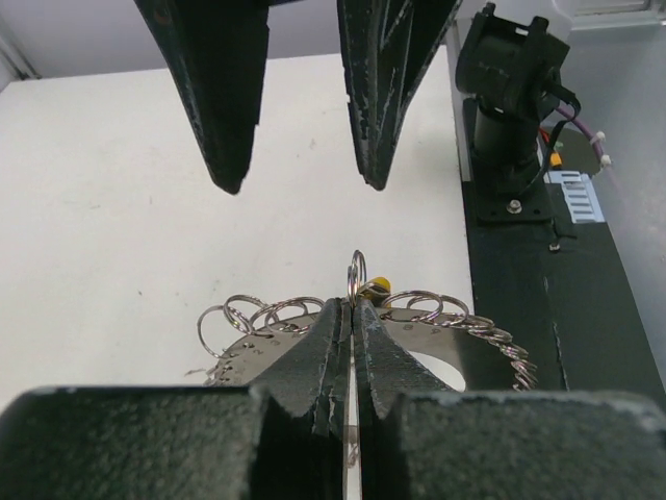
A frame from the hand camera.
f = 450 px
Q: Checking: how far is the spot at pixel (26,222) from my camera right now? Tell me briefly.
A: The distance between the lens and the spot at pixel (26,222) is 519 millimeters.
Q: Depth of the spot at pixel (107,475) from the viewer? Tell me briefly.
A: Seen from the camera, the spot at pixel (107,475) lies at a depth of 31 millimeters.
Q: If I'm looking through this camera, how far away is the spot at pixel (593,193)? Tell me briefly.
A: The range from the camera to the spot at pixel (593,193) is 417 millimeters.
